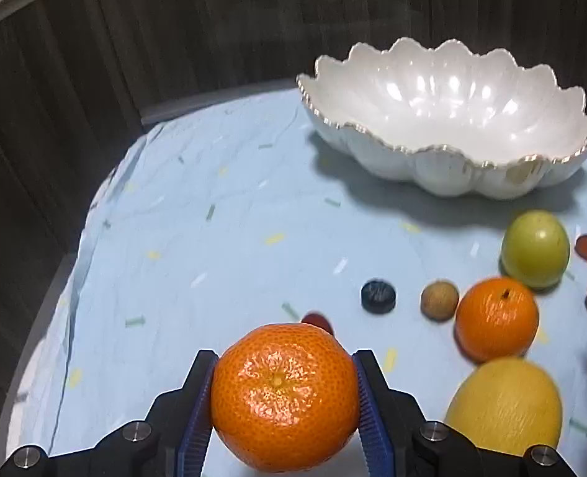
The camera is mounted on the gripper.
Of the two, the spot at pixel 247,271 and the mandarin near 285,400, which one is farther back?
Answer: the spot at pixel 247,271
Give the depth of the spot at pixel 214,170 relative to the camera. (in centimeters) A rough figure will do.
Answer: 36 centimeters
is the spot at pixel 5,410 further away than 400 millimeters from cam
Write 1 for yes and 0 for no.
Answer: 1
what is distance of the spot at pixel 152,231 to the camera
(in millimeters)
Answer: 300 millimeters
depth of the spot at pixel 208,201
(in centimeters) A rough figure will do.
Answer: 32 centimeters
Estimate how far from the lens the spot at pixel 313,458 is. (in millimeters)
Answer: 86 millimeters
